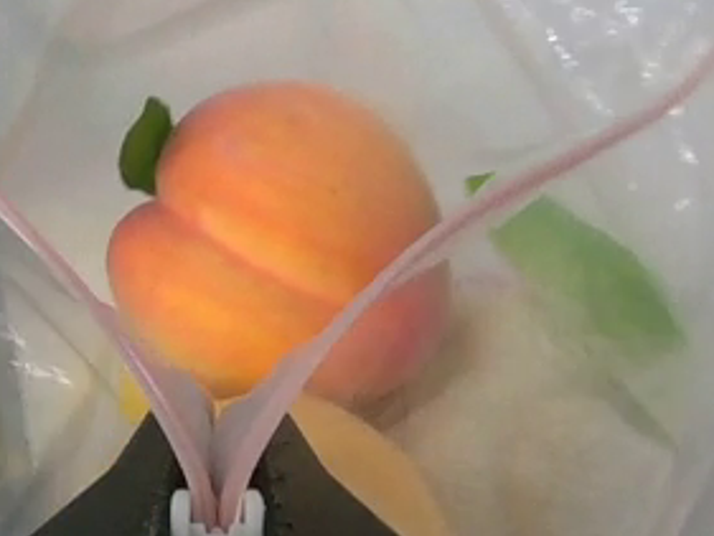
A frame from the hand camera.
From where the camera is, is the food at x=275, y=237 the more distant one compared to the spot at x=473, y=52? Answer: Nope
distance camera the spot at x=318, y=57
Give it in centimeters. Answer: Its depth is about 51.9 cm.
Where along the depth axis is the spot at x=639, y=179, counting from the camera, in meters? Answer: About 0.465 m.
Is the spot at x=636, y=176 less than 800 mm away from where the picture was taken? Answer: Yep
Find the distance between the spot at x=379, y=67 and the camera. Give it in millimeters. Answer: Close to 508 mm.
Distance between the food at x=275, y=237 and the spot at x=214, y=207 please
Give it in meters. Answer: It comes to 0.015 m.
